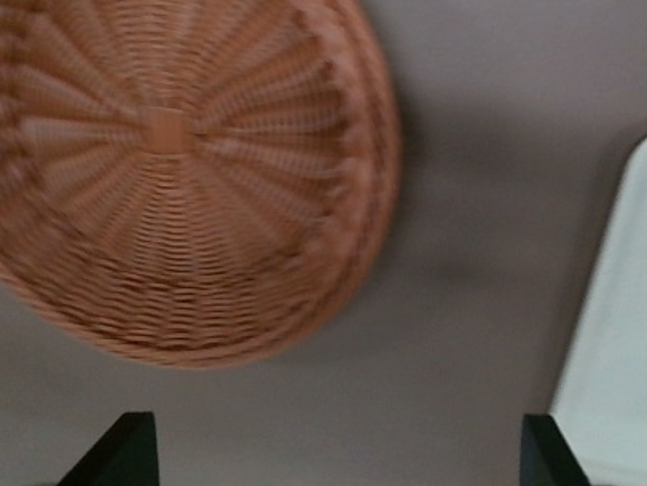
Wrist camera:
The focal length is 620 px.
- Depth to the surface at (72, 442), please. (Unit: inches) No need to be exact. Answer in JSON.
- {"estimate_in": 21}
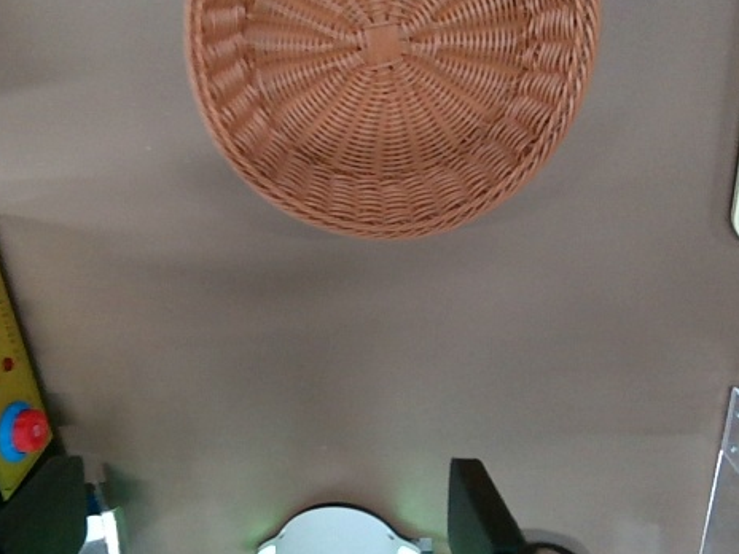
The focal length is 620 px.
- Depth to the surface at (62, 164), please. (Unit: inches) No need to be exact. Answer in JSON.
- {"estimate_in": 21}
